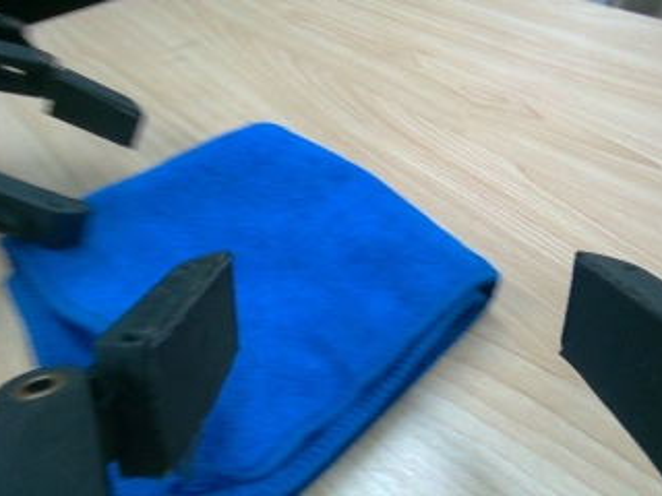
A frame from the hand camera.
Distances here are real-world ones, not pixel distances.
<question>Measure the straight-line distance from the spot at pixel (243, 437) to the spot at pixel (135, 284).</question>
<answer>3.0 inches</answer>
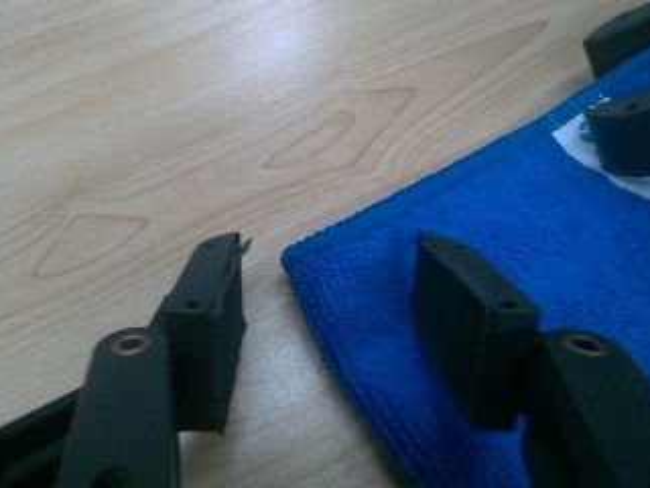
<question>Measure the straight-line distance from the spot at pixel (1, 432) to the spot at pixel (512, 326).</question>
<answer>3.0 inches</answer>
